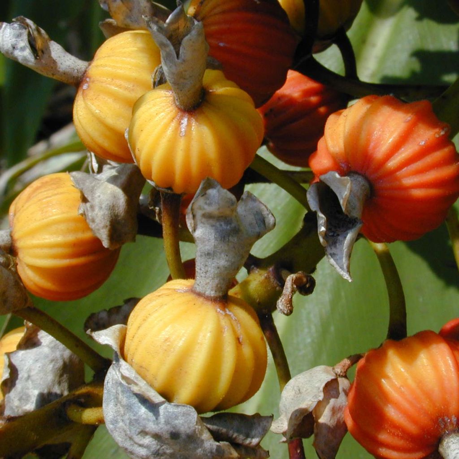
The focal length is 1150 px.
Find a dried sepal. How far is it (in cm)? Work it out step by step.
Position in the image: (224, 234)
Endpoints: (211, 295), (231, 193)
Size in the image = √((231 − 211)² + (295 − 193)²) = 104 px
True size ≈ 1.5 cm
Distance = focal length × true size / size in the image = 1150 × 1.5 / 104 = 16.6 cm
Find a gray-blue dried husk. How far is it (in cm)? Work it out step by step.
Position in the image: (339, 214)
Endpoints: (337, 172), (342, 276)
Size in the image = √((342 − 337)² + (276 − 172)²) = 104 px
True size ≈ 1.5 cm
Distance = focal length × true size / size in the image = 1150 × 1.5 / 104 = 16.6 cm
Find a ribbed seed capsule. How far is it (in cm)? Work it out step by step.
Position in the image: (196, 347)
Endpoints: (130, 315), (262, 378)
Size in the image = √((262 − 130)² + (378 − 315)²) = 146 px
True size ≈ 2.1 cm
Distance = focal length × true size / size in the image = 1150 × 2.1 / 146 = 16.5 cm
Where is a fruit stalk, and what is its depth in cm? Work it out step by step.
Position in the image: (171, 233)
Endpoints: (167, 192), (176, 279)
Size in the image = √((176 − 167)² + (279 − 192)²) = 87 px
True size ≈ 1.4 cm
Distance = focal length × true size / size in the image = 1150 × 1.4 / 87 = 18.5 cm
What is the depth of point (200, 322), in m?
0.162
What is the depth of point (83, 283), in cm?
19.8
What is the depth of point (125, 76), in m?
0.181
